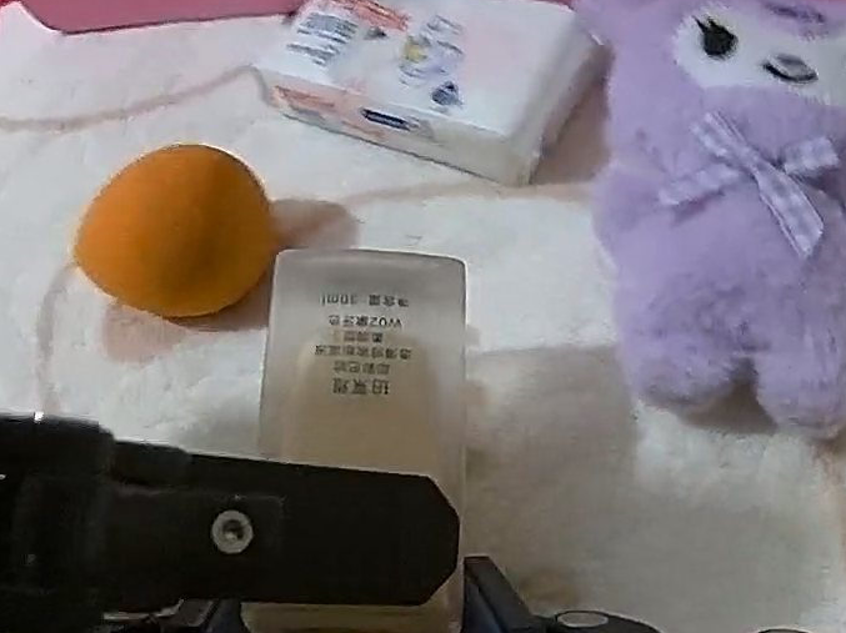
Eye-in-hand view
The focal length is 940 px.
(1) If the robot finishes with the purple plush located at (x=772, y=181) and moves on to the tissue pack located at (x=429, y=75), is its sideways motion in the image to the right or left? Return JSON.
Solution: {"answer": "left"}
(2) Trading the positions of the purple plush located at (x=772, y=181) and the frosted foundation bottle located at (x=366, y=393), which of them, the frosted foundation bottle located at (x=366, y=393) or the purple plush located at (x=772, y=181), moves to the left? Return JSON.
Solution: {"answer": "the purple plush"}
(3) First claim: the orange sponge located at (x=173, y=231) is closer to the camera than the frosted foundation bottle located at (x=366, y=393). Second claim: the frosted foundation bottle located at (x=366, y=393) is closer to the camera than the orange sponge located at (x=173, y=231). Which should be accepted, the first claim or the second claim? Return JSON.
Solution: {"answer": "the second claim"}
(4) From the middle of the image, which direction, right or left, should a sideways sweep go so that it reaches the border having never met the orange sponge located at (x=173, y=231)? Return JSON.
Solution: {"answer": "right"}
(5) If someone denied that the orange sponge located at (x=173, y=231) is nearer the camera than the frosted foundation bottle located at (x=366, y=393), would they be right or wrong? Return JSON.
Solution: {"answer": "right"}
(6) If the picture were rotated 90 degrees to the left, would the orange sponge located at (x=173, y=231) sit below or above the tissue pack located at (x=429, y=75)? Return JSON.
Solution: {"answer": "below"}
